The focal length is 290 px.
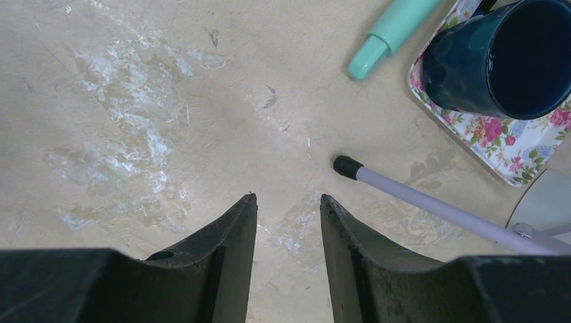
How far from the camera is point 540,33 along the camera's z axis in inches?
9.27

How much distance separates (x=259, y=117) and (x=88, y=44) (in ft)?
0.481

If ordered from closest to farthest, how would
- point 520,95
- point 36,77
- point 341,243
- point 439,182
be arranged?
point 341,243, point 36,77, point 520,95, point 439,182

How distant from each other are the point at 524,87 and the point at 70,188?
0.408m

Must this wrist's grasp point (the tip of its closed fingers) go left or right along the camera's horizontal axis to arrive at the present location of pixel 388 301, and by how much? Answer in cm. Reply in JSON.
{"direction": "right", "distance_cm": 2.0}

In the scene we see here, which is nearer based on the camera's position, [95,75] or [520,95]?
[95,75]

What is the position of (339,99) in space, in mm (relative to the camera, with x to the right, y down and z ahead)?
(47, -63, 283)

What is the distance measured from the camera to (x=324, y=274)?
0.329 m

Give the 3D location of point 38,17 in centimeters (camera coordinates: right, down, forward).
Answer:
(-18.9, -11.1, 21.7)

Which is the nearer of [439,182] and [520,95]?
[520,95]

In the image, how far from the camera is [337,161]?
0.942 feet

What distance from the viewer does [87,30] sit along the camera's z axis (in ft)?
0.739

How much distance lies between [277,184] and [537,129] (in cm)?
31.3

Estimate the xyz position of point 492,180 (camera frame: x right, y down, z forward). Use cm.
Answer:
(24.2, 1.8, 34.8)

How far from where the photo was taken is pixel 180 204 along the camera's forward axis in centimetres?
27.4

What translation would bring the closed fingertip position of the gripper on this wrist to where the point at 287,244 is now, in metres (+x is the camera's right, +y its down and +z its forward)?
(-0.002, 0.057, 0.161)

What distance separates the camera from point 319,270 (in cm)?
32.6

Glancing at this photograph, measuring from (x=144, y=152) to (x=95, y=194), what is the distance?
0.058 meters

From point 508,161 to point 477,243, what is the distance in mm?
110

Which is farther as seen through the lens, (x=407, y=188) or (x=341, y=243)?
(x=407, y=188)

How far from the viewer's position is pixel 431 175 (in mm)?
327

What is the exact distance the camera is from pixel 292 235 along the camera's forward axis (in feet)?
1.011

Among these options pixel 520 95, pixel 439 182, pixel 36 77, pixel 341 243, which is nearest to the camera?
pixel 341 243

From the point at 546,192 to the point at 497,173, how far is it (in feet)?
0.217

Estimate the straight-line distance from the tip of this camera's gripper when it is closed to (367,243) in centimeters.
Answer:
6.8

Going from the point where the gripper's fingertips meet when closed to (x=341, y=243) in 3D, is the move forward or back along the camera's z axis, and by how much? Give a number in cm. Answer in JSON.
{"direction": "back", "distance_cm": 5.7}

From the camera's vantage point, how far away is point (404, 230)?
0.338 metres
